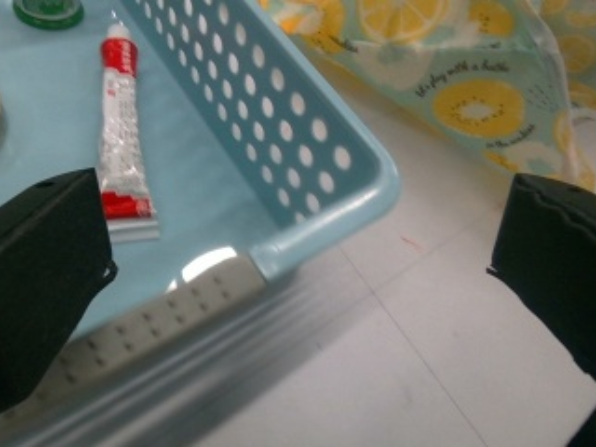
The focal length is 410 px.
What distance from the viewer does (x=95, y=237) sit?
8.0 centimetres

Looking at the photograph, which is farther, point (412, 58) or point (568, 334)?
point (412, 58)

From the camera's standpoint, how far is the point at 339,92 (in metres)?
0.28

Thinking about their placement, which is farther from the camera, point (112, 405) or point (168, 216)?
point (168, 216)

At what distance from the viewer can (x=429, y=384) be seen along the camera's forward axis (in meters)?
0.20

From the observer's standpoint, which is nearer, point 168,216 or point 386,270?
point 168,216

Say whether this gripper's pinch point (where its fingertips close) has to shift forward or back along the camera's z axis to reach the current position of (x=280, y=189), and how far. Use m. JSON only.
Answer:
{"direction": "forward", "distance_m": 0.087}

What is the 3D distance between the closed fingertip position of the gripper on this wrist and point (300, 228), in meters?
0.01

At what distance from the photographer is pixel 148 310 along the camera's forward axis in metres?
0.10

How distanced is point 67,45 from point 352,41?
0.17 meters

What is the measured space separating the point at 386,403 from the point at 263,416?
0.06 m

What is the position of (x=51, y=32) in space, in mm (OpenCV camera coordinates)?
(-148, -115, 232)

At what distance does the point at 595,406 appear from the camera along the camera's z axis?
21.2cm

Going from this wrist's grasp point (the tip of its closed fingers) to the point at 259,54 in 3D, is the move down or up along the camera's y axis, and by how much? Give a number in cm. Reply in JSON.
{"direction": "up", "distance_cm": 6.6}

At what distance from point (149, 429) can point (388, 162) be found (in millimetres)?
135

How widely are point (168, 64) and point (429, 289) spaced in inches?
7.87

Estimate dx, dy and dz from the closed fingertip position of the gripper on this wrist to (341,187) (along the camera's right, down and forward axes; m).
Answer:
(0.019, -0.010, 0.053)

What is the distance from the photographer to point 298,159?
175 millimetres

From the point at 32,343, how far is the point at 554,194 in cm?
9.6

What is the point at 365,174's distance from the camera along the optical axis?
148 millimetres

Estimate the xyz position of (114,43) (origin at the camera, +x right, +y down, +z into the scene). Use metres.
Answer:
(-0.101, -0.099, 0.215)

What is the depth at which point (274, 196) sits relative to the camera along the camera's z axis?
0.20m

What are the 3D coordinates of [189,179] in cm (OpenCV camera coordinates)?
(-5.8, -2.3, 21.0)

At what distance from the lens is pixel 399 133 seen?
277 mm

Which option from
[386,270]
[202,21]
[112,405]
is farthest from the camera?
[386,270]

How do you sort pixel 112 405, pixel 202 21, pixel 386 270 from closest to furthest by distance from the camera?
pixel 112 405, pixel 202 21, pixel 386 270

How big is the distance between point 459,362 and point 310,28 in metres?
0.21
